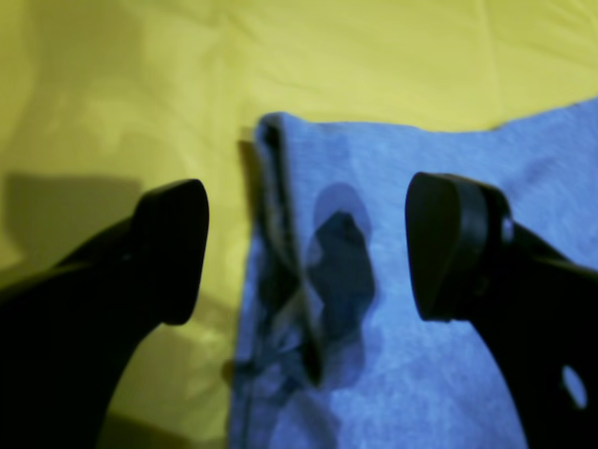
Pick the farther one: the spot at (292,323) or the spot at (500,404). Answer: the spot at (500,404)
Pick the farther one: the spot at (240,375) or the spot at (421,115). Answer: the spot at (421,115)
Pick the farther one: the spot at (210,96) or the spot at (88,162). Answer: the spot at (210,96)
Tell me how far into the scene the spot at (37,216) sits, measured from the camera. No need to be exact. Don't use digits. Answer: fourteen centimetres
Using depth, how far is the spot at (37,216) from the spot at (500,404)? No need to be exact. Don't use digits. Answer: twenty-four centimetres
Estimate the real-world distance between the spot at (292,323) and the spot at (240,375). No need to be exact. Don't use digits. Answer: three centimetres
